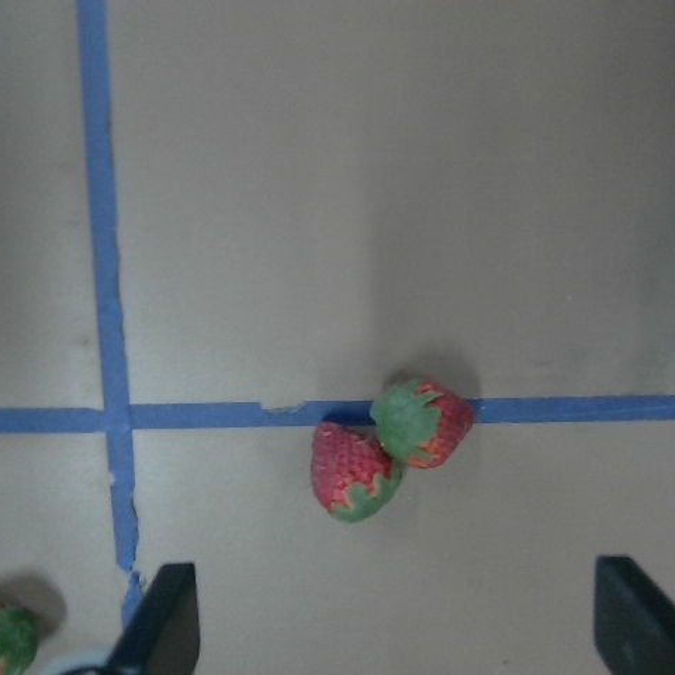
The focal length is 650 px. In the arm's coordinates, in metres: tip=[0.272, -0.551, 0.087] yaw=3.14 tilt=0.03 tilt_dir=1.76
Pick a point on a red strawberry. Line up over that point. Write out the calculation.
Red strawberry: at (357, 478)
Going straight down, the gripper lands at: (379, 487)
Error right in the image ≈ -0.007 m
Error up in the image ≈ 0.003 m
Image right, in the arm's axes = (cos(yaw), sin(yaw)) = (cos(3.14), sin(3.14)) = (-1.000, 0.002)
Image up, in the arm's axes = (-sin(yaw), cos(yaw)) = (-0.002, -1.000)
Move = error right × image right + error up × image up = -0.007 × (-1.000, 0.002) + 0.003 × (-0.002, -1.000) = (0.007, -0.003) m
Target = tip + move = (0.272, -0.551) + (0.007, -0.003) = (0.279, -0.554) m
Length of the move = √(0.007² + (-0.003)²) = 0.008 m
Lined up already (within 0.02 m)? 0.008 < 0.02, so yes
